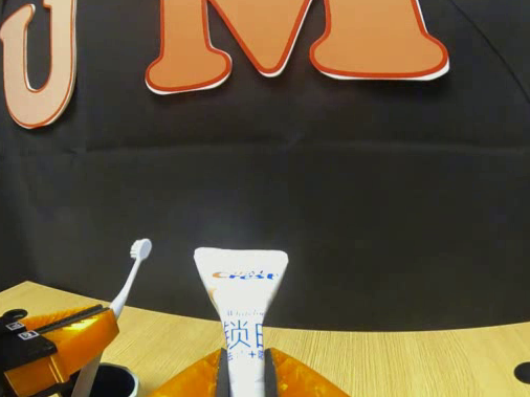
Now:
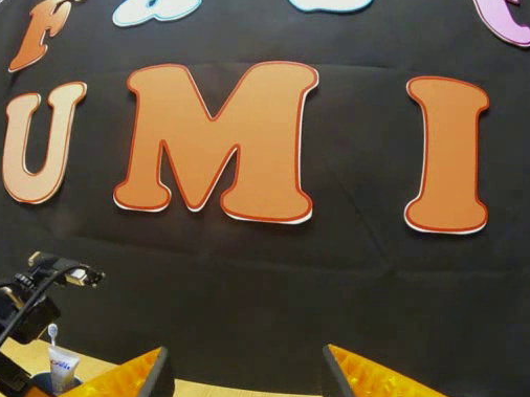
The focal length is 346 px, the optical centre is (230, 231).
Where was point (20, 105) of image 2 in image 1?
[13, 23]
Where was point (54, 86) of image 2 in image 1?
out of view
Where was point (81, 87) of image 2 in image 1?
out of view
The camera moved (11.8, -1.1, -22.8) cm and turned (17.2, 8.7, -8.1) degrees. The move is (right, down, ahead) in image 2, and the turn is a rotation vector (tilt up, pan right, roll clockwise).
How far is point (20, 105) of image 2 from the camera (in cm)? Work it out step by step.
Match in image 1: (13, 23)
Lens distortion: too large to triangulate
Estimated depth ≈ 76.1 cm
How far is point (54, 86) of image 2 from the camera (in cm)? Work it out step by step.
Match in image 1: out of view, so can't triangulate
Estimated depth ≈ 72.8 cm
